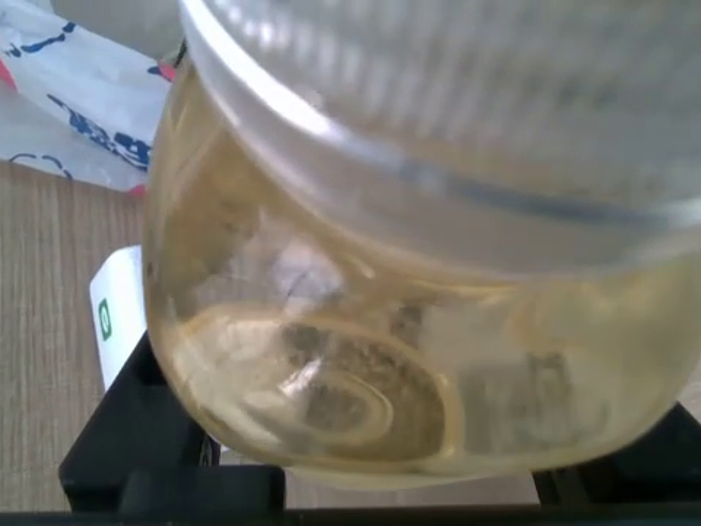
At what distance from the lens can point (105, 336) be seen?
0.667ft

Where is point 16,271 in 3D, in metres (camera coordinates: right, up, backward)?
(-0.156, -0.004, -0.212)

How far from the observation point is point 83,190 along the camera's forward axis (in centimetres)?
24.3

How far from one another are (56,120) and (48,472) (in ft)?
0.51

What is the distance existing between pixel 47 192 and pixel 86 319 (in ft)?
0.23

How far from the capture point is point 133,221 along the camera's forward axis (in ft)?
0.83

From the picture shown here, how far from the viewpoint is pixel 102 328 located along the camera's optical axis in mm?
208

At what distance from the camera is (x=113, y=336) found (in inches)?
7.63

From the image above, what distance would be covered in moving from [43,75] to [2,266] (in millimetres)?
89

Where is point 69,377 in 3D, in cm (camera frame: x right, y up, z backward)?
(-12.9, -5.3, -21.0)

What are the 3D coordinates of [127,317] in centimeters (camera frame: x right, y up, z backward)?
(-9.2, -2.3, -19.0)

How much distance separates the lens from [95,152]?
0.23m

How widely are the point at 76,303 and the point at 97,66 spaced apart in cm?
11.0

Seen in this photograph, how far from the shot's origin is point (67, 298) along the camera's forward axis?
8.66 inches

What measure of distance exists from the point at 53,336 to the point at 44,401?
2.9 cm

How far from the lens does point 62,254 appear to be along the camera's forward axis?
225mm

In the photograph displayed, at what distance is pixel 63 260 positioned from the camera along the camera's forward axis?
0.23 m

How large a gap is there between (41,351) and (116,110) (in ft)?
0.37
